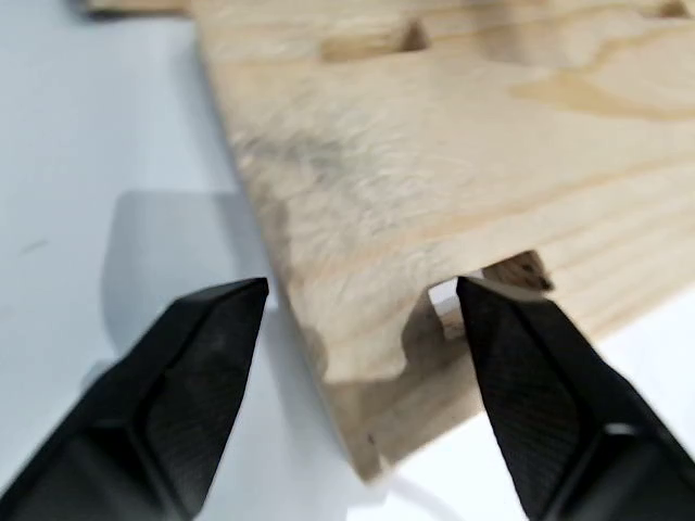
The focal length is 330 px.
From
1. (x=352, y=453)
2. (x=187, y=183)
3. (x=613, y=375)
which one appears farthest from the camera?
(x=187, y=183)

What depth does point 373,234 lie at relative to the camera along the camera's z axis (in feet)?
0.319

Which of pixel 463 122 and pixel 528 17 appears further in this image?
pixel 528 17

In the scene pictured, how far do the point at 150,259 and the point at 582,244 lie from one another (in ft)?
0.505

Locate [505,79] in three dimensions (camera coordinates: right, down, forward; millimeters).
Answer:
(55, -71, 121)

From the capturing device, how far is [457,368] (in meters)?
0.096

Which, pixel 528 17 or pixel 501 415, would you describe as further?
pixel 528 17

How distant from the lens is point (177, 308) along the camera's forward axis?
70 mm

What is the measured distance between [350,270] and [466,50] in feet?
0.313

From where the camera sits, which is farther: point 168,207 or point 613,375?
point 168,207

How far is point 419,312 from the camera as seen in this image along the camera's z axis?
96 millimetres

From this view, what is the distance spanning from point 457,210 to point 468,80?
51 millimetres

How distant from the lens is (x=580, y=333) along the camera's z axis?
6.2 centimetres

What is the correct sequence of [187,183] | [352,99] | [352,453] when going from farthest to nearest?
1. [187,183]
2. [352,99]
3. [352,453]

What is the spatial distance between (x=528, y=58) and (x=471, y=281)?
98mm

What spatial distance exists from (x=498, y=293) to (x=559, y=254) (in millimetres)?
47

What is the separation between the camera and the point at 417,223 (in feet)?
0.330

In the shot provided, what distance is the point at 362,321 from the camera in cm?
9.2

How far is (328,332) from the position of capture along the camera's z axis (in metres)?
0.091

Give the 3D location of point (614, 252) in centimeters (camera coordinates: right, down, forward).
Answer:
(9.1, -0.8, 11.6)

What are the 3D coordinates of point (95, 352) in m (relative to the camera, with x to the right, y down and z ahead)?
(-0.087, 0.026, 0.111)

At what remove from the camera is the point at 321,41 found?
114 mm

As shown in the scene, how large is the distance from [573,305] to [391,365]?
0.069 metres
